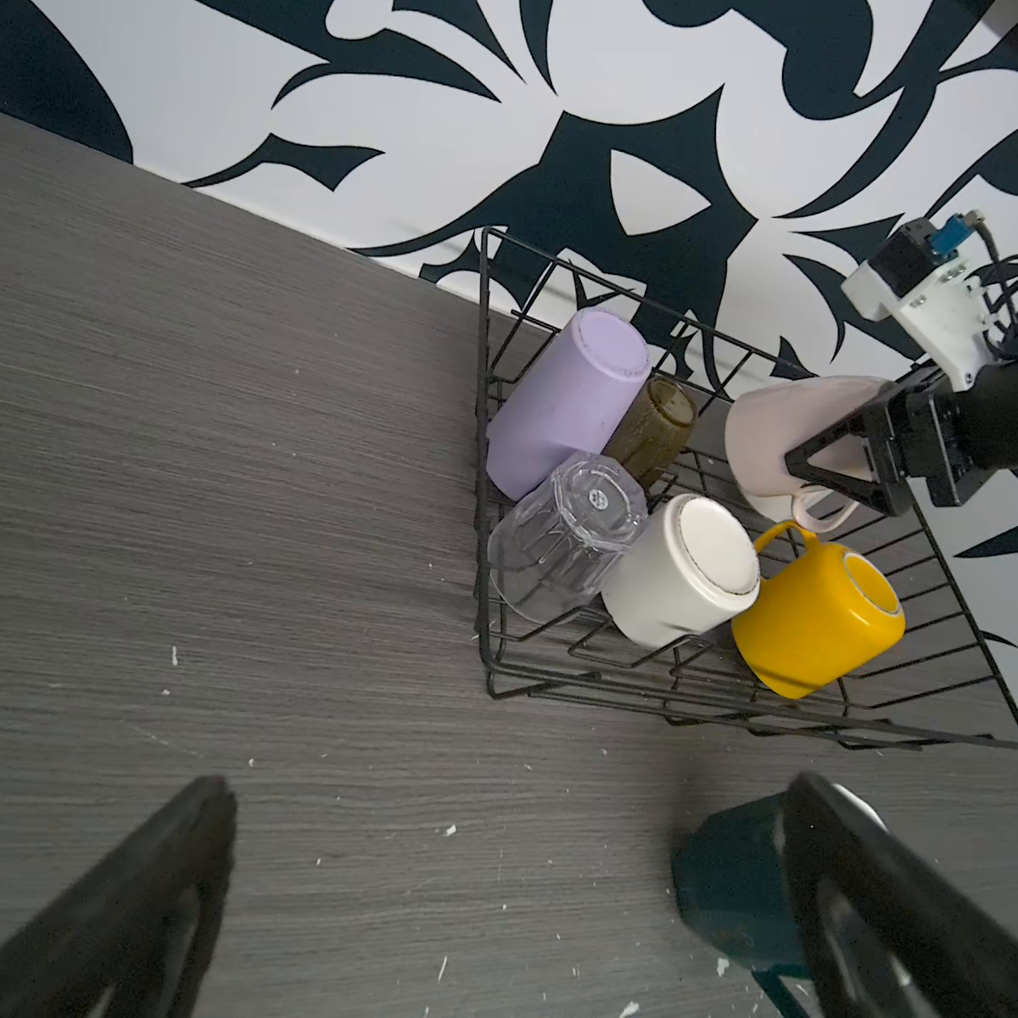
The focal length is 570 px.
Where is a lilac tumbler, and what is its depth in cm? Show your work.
Location: (563, 411)
Opposite edges: (505, 493), (627, 322)
Size in the image = √((627 - 505)² + (493 - 322)²) = 210 px
Real size ≈ 14.1 cm
Distance = focal length · real size / size in the image = 570 · 14.1 / 210 = 38.3 cm
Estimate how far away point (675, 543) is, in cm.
37.2
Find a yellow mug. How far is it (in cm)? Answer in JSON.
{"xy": [824, 620], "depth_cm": 40.1}
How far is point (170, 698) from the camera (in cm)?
29.7
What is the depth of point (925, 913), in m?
0.060
